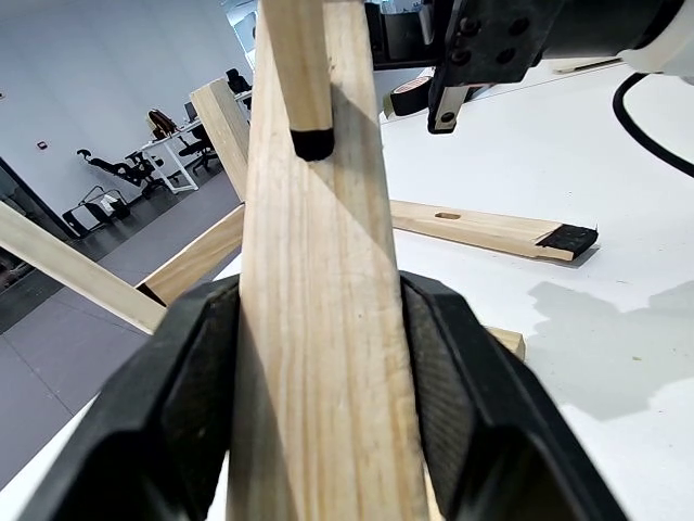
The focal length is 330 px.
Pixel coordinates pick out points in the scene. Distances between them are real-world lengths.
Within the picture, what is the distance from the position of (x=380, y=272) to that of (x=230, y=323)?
38 millimetres

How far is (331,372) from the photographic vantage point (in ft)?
0.244

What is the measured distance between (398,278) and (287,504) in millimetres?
54

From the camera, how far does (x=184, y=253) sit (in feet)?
1.045

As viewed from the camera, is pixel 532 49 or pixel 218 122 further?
pixel 218 122

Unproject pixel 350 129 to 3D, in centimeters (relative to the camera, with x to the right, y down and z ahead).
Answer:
(0.2, -4.3, 9.9)

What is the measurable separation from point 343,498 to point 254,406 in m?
0.026

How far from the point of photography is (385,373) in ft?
0.242

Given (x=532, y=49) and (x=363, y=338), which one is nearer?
(x=363, y=338)

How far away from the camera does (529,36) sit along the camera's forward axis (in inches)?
4.86

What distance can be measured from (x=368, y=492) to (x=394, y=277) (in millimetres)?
47

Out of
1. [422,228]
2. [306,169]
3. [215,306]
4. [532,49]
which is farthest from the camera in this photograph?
[422,228]

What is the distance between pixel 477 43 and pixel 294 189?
0.097 m

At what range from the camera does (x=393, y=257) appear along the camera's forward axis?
0.086m

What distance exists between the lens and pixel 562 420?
0.172 ft

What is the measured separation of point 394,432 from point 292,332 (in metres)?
0.031

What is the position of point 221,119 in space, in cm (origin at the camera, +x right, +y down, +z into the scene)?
(-11.2, -14.2, 30.5)

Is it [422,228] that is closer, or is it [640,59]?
[640,59]

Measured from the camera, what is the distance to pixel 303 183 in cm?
9.4

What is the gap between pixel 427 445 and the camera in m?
0.069

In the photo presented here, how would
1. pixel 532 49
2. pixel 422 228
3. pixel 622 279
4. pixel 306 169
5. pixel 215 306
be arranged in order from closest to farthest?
pixel 215 306 → pixel 306 169 → pixel 532 49 → pixel 622 279 → pixel 422 228

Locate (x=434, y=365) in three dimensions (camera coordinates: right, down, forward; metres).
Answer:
(0.018, 0.018, 0.065)

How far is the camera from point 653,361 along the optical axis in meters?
0.197
